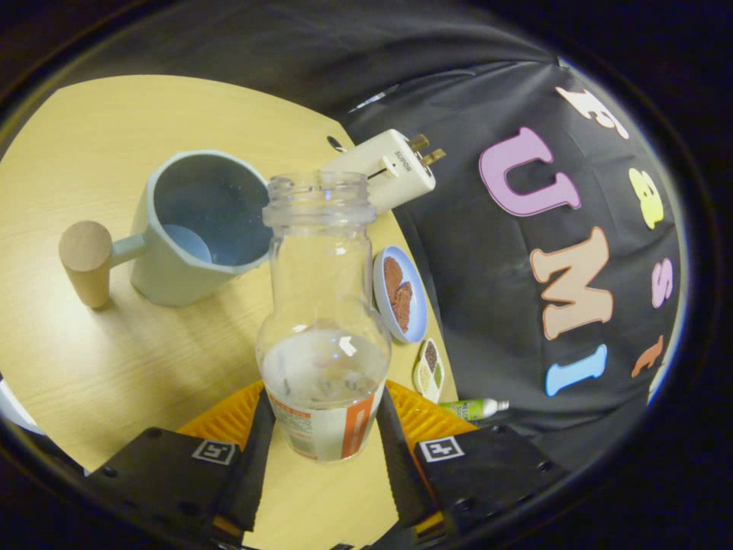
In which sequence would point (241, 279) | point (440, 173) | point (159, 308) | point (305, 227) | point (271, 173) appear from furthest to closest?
point (440, 173) > point (271, 173) > point (241, 279) > point (159, 308) > point (305, 227)

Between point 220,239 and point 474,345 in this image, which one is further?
point 474,345

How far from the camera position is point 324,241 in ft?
0.272

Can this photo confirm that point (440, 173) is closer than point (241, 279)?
No

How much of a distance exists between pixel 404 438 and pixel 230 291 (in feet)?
0.664

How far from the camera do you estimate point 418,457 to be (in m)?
0.064

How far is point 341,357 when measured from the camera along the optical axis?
90 mm

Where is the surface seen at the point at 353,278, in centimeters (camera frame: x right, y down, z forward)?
(-0.5, 0.1, 9.2)

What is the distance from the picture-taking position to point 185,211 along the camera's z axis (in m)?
0.158

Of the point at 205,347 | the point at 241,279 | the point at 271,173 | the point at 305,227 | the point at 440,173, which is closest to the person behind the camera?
the point at 305,227

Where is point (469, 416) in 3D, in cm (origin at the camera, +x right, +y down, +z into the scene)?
(25.5, 36.6, 45.5)

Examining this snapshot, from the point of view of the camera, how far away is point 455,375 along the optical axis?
0.865 m

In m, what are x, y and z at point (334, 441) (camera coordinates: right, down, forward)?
(-0.012, 0.098, 0.101)

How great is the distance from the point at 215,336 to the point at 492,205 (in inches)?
32.27

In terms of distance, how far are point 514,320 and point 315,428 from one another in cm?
83.6

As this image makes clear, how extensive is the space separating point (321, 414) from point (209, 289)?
10.6cm

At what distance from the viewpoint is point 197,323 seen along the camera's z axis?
0.555ft

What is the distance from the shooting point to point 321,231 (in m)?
0.081

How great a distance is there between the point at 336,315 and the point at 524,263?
0.800m

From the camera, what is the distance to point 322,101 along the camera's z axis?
0.604 m

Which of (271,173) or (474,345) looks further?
(474,345)

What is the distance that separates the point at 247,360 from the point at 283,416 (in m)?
0.124

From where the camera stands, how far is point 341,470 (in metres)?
0.224
